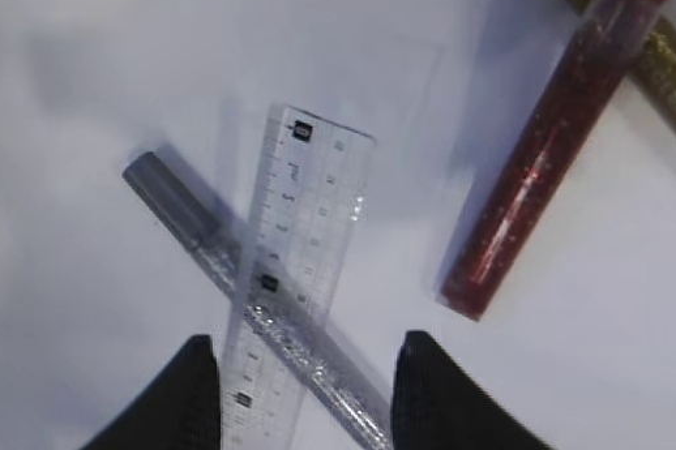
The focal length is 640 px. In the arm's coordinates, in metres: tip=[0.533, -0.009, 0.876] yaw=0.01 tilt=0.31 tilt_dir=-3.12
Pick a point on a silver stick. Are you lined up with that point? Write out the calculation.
Silver stick: pixel (214, 241)
Where the gripper would land: (380, 191)
Gap right in the picture ≈ -0.050 m
Gap up in the picture ≈ -0.018 m
Picture right, in the arm's axes = (cos(yaw), sin(yaw)) = (cos(0.01), sin(0.01)) = (1.000, 0.010)
Picture up, in the arm's axes = (-sin(yaw), cos(yaw)) = (-0.010, 1.000)
Move = gap right × picture right + gap up × picture up = -0.050 × (1.000, 0.010) + (-0.018) × (-0.010, 1.000) = (-0.050, -0.018) m
Goal = tip + move = (0.533, -0.009) + (-0.050, -0.018) = (0.483, -0.027) m
Length of the move = √((-0.050)² + (-0.018)²) = 0.053 m
Lined up (within 0.02 m)? 0.053 ≥ 0.02, so no
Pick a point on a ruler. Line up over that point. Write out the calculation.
Ruler: pixel (292, 268)
Where the gripper would land: (380, 191)
Gap right in the picture ≈ -0.027 m
Gap up in the picture ≈ -0.029 m
Picture right, in the arm's axes = (cos(yaw), sin(yaw)) = (cos(0.01), sin(0.01)) = (1.000, 0.010)
Picture up, in the arm's axes = (-sin(yaw), cos(yaw)) = (-0.010, 1.000)
Move = gap right × picture right + gap up × picture up = -0.027 × (1.000, 0.010) + (-0.029) × (-0.010, 1.000) = (-0.027, -0.029) m
Goal = tip + move = (0.533, -0.009) + (-0.027, -0.029) = (0.506, -0.038) m
Length of the move = √((-0.027)² + (-0.029)²) = 0.040 m
Lined up before moving (within 0.02 m)? 0.040 ≥ 0.02, so no
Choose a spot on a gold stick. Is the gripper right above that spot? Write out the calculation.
Gold stick: pixel (671, 65)
Where the gripper would land: (380, 191)
Gap right in the picture ≈ 0.068 m
Gap up in the picture ≈ 0.043 m
Picture right, in the arm's axes = (cos(yaw), sin(yaw)) = (cos(0.01), sin(0.01)) = (1.000, 0.010)
Picture up, in the arm's axes = (-sin(yaw), cos(yaw)) = (-0.010, 1.000)
Move = gap right × picture right + gap up × picture up = 0.068 × (1.000, 0.010) + 0.043 × (-0.010, 1.000) = (0.068, 0.044) m
Goal = tip + move = (0.533, -0.009) + (0.068, 0.044) = (0.601, 0.035) m
Length of the move = √(0.068² + 0.044²) = 0.081 m
Lined up (within 0.02 m)? 0.081 ≥ 0.02, so no
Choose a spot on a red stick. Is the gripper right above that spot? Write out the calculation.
Red stick: pixel (567, 137)
Where the gripper would land: (380, 191)
Gap right in the picture ≈ 0.047 m
Gap up in the picture ≈ 0.027 m
Picture right, in the arm's axes = (cos(yaw), sin(yaw)) = (cos(0.01), sin(0.01)) = (1.000, 0.010)
Picture up, in the arm's axes = (-sin(yaw), cos(yaw)) = (-0.010, 1.000)
Move = gap right × picture right + gap up × picture up = 0.047 × (1.000, 0.010) + 0.027 × (-0.010, 1.000) = (0.047, 0.027) m
Goal = tip + move = (0.533, -0.009) + (0.047, 0.027) = (0.580, 0.018) m
Length of the move = √(0.047² + 0.027²) = 0.054 m
Lined up (within 0.02 m)? 0.054 ≥ 0.02, so no
